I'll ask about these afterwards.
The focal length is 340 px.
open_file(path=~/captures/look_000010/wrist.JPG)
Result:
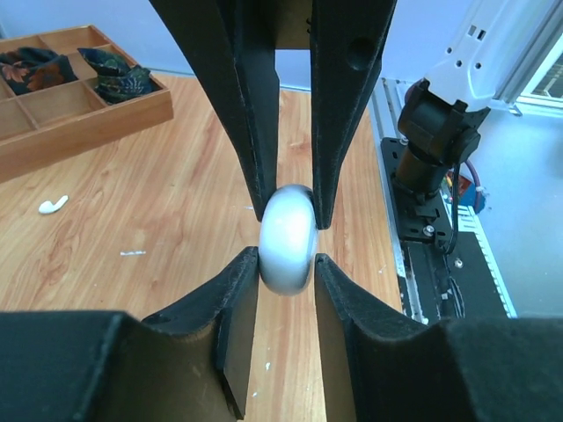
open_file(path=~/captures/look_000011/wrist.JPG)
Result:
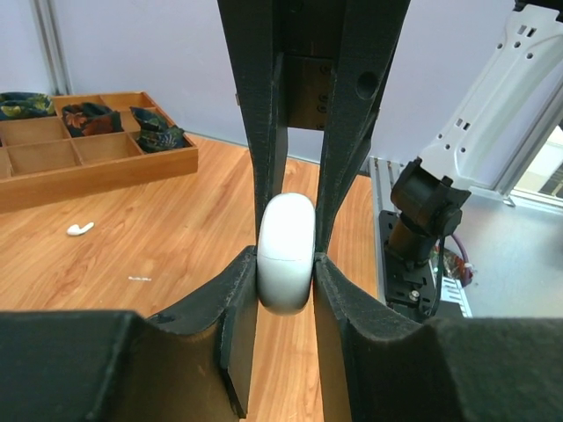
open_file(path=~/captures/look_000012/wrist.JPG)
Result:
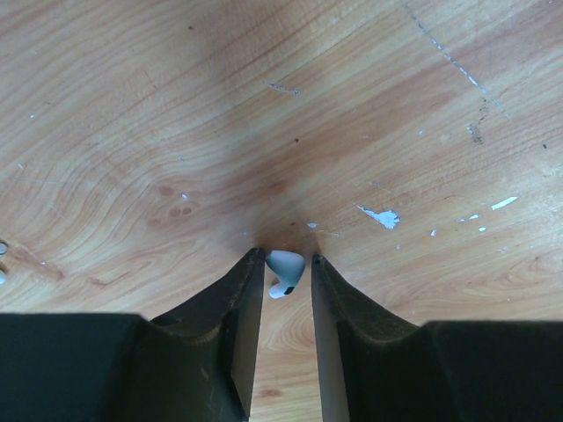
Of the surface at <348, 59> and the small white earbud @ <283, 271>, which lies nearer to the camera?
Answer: surface at <348, 59>
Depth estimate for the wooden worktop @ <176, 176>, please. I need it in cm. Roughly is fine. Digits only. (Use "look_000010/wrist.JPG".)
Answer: 45
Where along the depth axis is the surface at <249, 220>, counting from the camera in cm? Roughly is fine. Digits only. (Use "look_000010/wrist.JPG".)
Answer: 42
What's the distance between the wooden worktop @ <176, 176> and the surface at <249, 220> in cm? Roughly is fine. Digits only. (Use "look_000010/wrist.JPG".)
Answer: 12
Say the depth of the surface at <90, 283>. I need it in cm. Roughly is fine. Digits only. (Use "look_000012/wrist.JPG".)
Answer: 18
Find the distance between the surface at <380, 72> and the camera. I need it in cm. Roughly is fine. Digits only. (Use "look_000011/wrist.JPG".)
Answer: 13
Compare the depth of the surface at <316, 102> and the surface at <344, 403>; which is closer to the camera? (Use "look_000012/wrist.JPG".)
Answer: surface at <344, 403>
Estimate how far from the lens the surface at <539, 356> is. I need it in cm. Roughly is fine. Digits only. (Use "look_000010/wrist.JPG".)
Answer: 3
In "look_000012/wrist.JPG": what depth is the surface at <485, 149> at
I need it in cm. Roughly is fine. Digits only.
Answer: 11
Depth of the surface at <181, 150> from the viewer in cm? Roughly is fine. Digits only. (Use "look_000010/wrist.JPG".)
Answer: 49
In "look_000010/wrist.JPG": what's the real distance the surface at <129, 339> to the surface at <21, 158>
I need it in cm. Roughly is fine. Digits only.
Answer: 49
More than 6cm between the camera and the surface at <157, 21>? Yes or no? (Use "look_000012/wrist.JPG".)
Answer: Yes
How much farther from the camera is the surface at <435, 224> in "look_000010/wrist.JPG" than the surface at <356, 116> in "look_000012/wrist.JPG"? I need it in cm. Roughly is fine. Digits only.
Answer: 33
